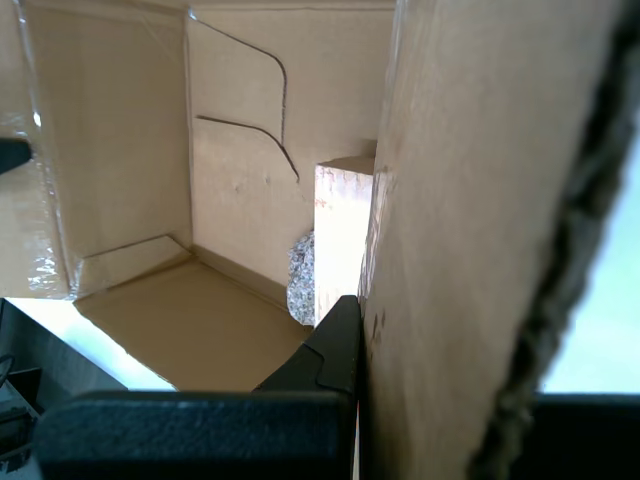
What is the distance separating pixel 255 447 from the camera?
0.035 meters

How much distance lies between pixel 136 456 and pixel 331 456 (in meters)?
0.018

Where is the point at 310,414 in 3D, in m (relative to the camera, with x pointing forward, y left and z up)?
(0.033, 0.001, -0.015)

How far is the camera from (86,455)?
0.035m

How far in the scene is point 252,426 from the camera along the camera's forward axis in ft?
0.111

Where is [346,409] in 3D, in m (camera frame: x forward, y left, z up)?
(0.034, -0.002, -0.015)

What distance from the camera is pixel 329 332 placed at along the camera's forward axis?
7.9cm

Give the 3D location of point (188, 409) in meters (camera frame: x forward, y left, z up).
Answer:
(0.033, 0.012, -0.014)

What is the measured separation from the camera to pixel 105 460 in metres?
0.035

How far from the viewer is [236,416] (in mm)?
33

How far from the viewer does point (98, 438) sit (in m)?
0.034

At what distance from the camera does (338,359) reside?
0.219ft

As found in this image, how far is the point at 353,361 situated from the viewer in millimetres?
67
